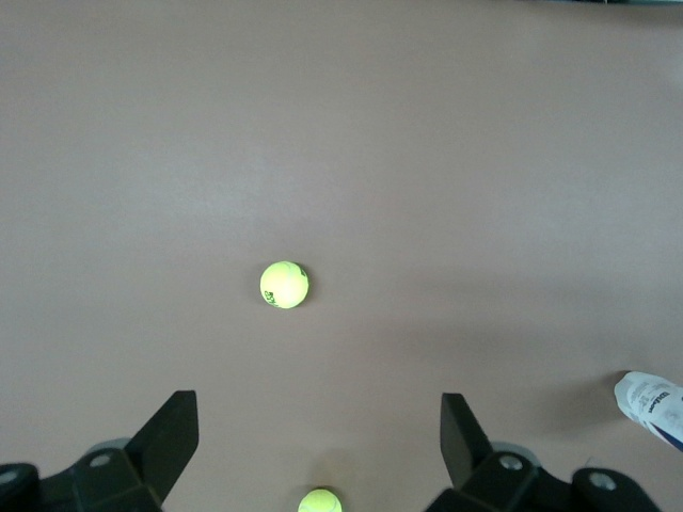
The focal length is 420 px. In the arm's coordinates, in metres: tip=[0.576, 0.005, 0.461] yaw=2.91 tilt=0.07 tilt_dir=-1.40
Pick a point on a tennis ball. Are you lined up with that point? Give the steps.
Tennis ball: at (284, 284)
Going straight down, the gripper lands at: (347, 292)
Error right in the picture ≈ -0.085 m
Error up in the picture ≈ 0.020 m
Picture right, in the arm's axes = (cos(yaw), sin(yaw)) = (cos(2.91), sin(2.91)) = (-0.973, 0.230)
Picture up, in the arm's axes = (-sin(yaw), cos(yaw)) = (-0.230, -0.973)
Move = error right · picture right + error up · picture up = -0.085 · (-0.973, 0.230) + 0.020 · (-0.230, -0.973) = (0.078, -0.039) m
Goal = tip + move = (0.576, 0.005) + (0.078, -0.039) = (0.654, -0.034) m
Distance to move = √(0.078² + (-0.039)²) = 0.087 m
Lined up (within 0.02 m)? 0.087 ≥ 0.02, so no
